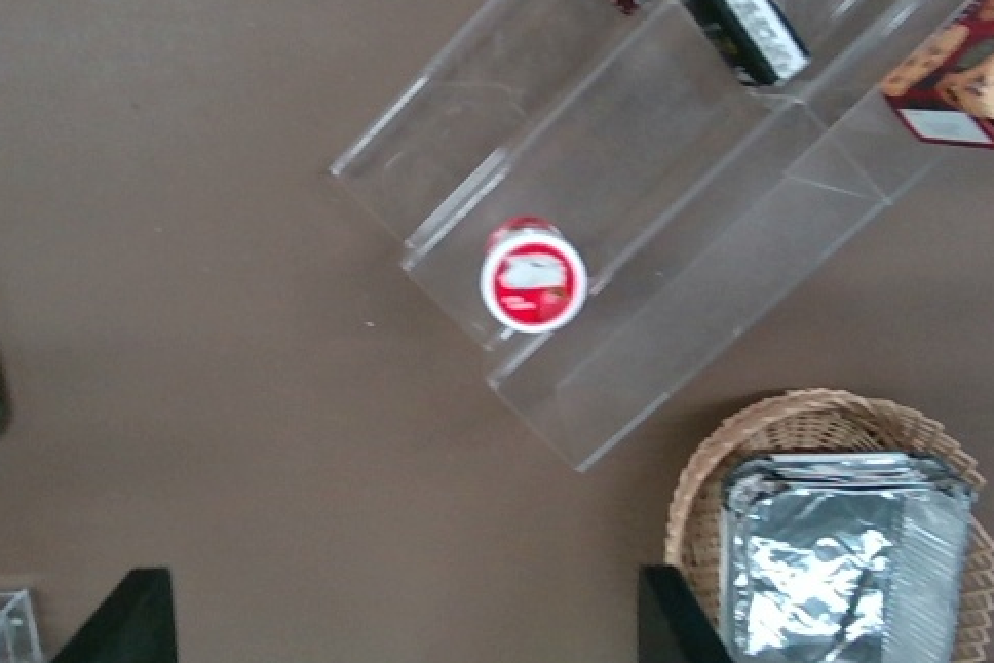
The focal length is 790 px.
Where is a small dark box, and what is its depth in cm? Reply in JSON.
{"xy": [740, 15], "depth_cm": 41.4}
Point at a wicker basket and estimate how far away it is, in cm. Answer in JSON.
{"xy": [699, 493], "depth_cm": 58.2}
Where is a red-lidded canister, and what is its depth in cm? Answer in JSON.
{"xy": [534, 274], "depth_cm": 41.7}
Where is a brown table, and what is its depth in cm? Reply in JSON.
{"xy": [204, 54], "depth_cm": 56.5}
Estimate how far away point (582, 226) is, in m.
0.503
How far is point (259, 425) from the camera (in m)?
0.629
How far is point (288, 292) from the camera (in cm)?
60.3
